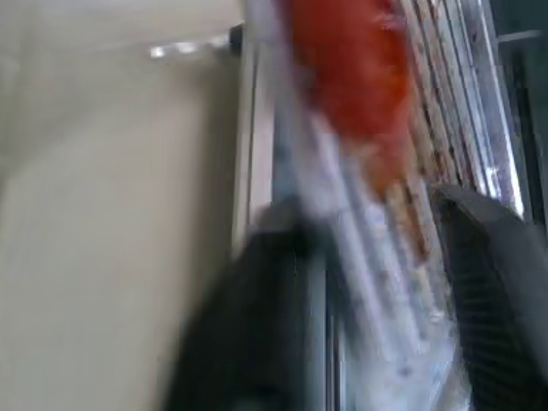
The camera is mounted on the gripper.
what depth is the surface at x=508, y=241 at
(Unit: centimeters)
7.1
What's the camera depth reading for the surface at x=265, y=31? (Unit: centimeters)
7.7
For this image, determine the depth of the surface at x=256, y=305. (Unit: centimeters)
7.0
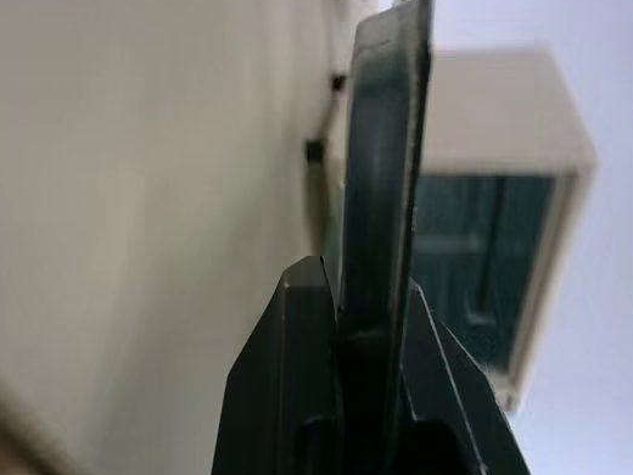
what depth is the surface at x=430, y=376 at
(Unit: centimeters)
6.3
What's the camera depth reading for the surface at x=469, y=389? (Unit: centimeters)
6.4
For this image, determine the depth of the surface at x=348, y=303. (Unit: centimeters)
6.2
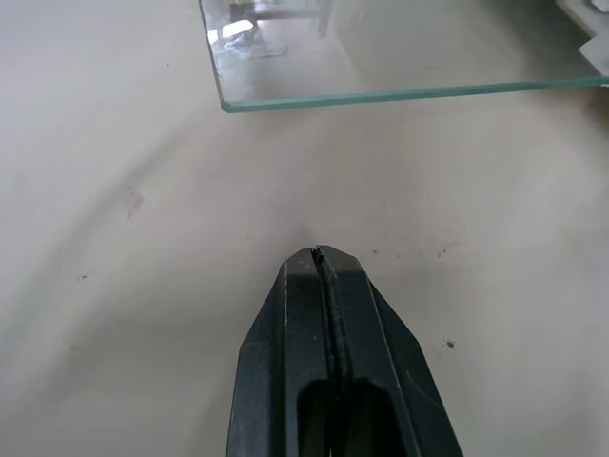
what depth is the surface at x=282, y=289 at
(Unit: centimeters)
7.4
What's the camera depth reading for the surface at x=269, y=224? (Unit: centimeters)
11.1
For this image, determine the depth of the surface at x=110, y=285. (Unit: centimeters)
9.9
